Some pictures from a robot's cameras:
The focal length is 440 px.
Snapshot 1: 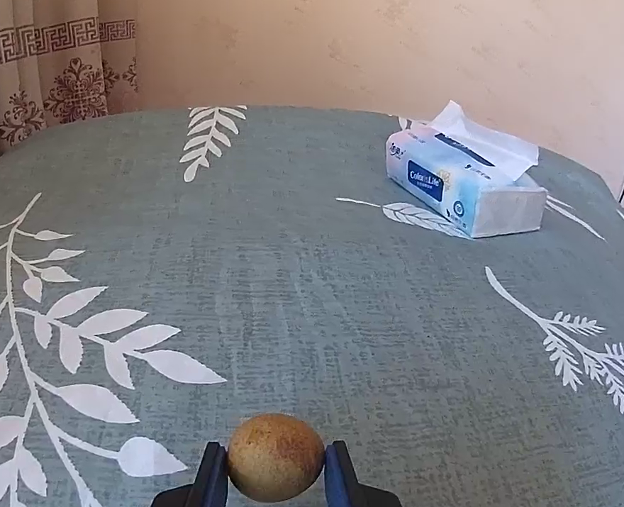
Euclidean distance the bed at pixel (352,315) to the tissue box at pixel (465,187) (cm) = 15.0
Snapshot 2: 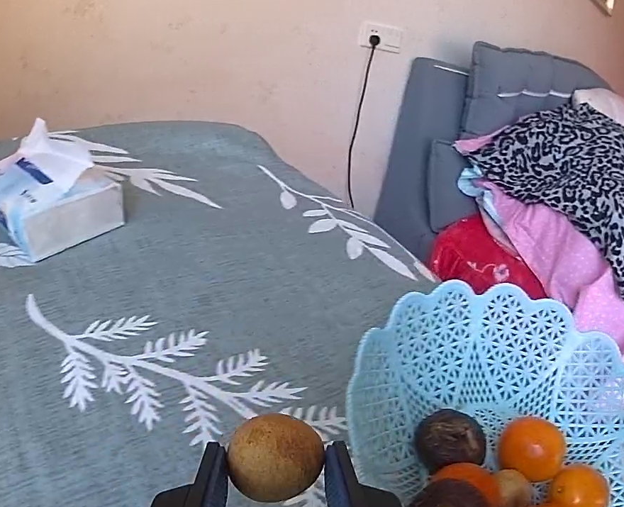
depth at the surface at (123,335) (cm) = 25.0
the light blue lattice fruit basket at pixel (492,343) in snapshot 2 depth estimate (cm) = 26.6
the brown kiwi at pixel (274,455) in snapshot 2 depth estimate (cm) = 10.4
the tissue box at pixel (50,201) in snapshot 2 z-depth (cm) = 28.4
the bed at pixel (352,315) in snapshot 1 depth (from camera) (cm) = 23.4
